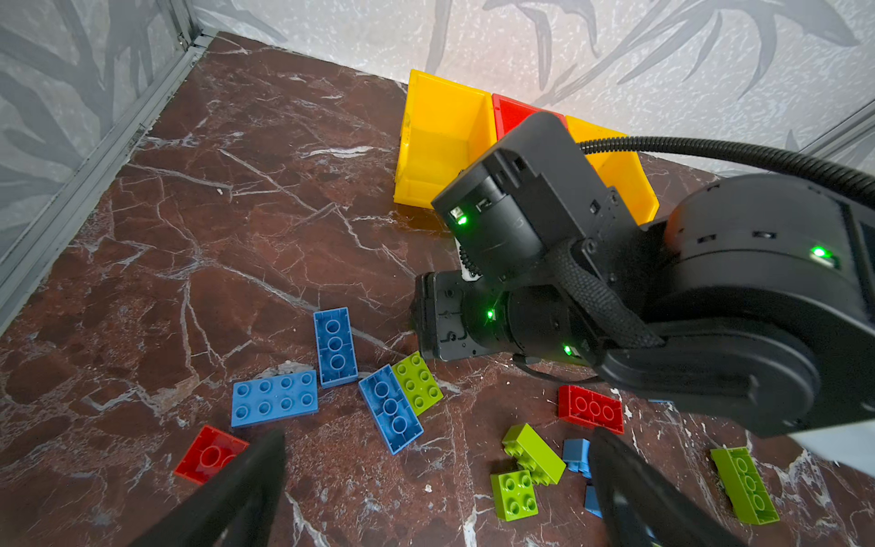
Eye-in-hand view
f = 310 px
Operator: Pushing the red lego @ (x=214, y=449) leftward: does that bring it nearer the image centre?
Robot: no
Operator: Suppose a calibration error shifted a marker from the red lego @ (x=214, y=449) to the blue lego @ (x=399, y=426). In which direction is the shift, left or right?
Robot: right
